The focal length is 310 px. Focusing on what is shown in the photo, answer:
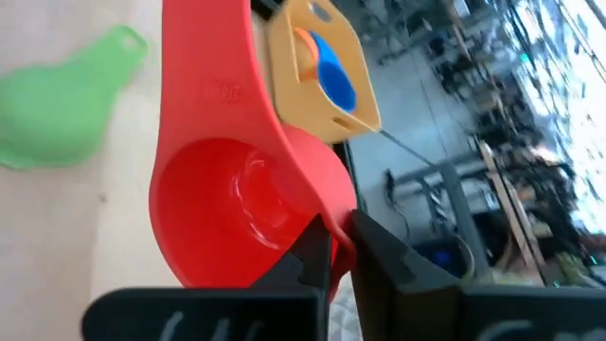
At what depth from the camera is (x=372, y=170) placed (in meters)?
2.572

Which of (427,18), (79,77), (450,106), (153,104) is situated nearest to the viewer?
(79,77)

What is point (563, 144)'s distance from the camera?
3.414 metres

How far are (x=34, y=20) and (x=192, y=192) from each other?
200 millimetres

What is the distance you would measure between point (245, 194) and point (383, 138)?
9.897ft

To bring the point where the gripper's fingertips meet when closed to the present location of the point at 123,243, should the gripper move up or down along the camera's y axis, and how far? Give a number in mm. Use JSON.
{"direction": "down", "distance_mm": 29}

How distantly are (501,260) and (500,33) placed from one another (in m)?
3.267

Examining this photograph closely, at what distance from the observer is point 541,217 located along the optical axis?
2492 mm

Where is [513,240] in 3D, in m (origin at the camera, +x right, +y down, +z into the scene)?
(1.565, 0.501, 2.269)

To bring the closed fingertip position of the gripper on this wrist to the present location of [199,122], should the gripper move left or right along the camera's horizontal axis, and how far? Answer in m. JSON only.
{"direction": "left", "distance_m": 0.042}

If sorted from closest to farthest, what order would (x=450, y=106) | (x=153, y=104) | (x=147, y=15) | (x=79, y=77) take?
(x=79, y=77) → (x=153, y=104) → (x=147, y=15) → (x=450, y=106)

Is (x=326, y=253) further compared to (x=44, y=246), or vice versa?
(x=44, y=246)

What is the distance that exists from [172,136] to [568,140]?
4496mm

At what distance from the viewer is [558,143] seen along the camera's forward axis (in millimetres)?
3455

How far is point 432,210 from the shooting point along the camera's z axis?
2.643m

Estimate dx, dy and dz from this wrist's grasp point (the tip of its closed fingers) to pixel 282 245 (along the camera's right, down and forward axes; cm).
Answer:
(-2.0, 1.3, 2.5)

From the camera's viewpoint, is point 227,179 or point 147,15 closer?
point 227,179

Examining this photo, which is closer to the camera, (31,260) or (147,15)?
(31,260)

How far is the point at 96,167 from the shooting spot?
0.205 m

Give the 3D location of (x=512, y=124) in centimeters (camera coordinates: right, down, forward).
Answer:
(266.8, -62.0, 388.7)

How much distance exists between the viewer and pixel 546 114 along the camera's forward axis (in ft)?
12.057

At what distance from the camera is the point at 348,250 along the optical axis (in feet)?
0.285

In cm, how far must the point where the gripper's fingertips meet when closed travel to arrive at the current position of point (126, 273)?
16.1

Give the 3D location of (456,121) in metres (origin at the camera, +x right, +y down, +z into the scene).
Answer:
(2.208, -0.742, 4.414)

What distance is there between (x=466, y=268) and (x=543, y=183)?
125.6 centimetres

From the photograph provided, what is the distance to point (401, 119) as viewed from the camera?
11.851ft

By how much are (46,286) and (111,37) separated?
0.589 ft
